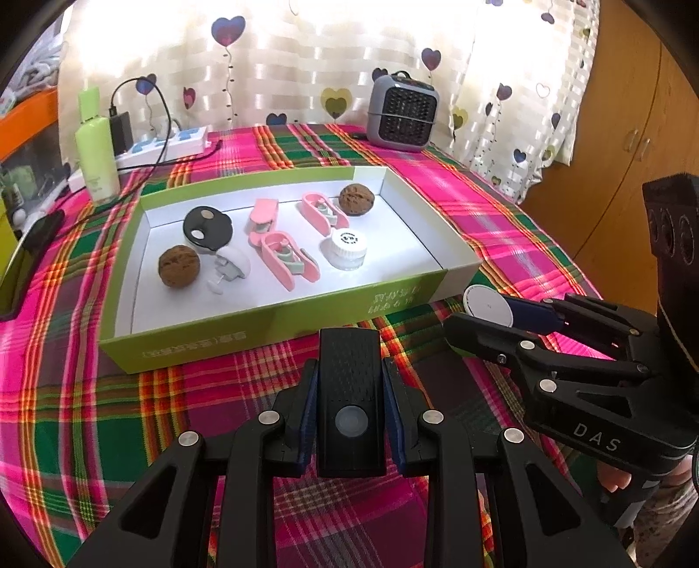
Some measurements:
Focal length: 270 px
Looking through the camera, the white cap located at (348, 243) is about 18.4 centimetres away.
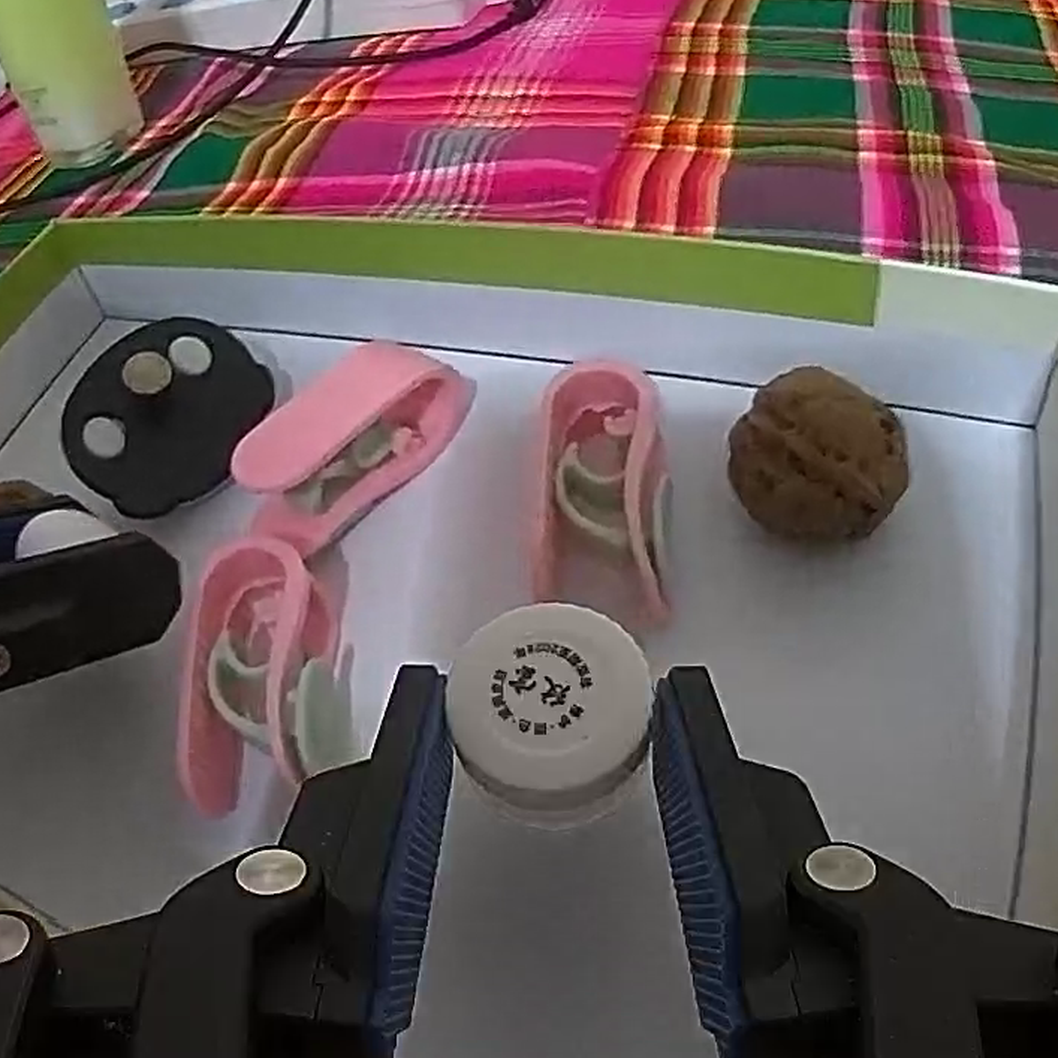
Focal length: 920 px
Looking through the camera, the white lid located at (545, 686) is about 11.5 centimetres away.
